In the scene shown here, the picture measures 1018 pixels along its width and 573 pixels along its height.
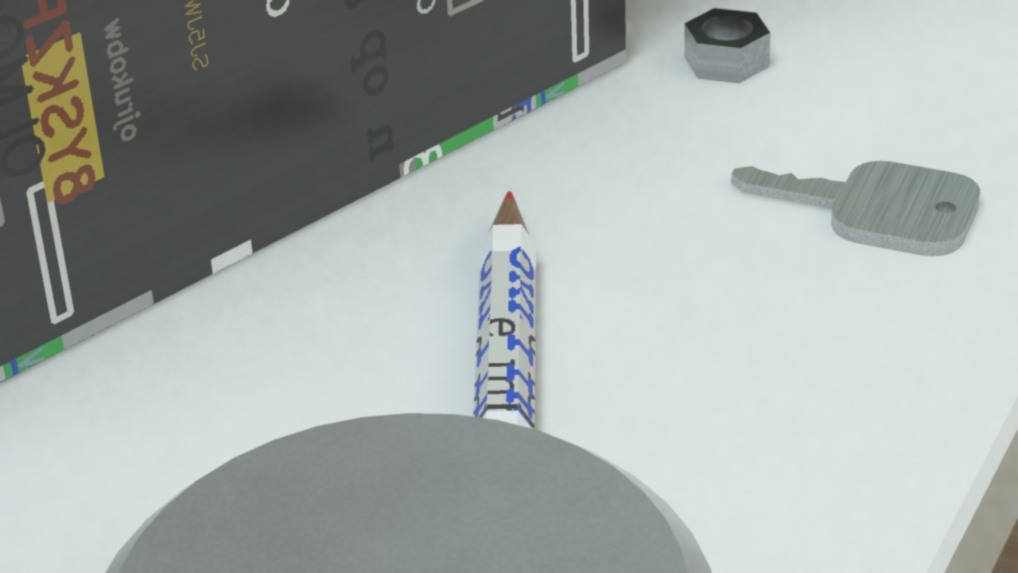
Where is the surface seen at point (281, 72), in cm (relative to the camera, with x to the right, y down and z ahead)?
(-4.2, -3.9, 41.6)

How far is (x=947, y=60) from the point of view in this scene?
48.1cm

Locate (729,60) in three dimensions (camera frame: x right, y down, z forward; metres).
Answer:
(0.046, -0.047, 0.473)

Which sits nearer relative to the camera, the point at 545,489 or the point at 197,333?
the point at 545,489

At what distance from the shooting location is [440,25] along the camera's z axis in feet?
1.44

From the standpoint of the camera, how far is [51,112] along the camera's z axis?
1.257 feet

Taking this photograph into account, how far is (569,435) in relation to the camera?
382mm

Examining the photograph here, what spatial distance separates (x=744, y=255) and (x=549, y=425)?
2.41 inches

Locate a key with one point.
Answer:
(882, 204)

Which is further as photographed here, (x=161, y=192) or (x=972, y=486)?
(x=161, y=192)

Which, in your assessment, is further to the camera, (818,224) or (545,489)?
(818,224)

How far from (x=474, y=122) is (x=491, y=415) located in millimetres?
101

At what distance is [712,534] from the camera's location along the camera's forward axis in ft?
1.18

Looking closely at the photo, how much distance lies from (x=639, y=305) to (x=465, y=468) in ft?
0.32

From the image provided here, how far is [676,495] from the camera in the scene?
1.210ft

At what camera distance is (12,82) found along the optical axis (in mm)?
375

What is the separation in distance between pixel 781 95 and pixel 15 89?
168 mm

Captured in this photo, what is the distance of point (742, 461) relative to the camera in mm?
375
